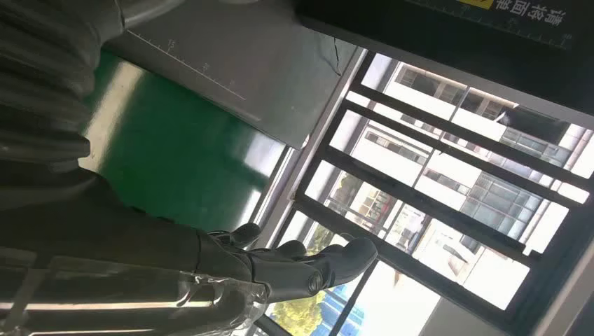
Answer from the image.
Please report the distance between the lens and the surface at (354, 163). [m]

Approx. 2.90 m.

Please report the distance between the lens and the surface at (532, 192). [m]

Approx. 2.32 m.

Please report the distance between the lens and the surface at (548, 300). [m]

Approx. 2.13 m.

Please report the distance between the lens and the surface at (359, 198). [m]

Approx. 2.84 m.

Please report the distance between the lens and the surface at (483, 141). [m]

Approx. 2.50 m.

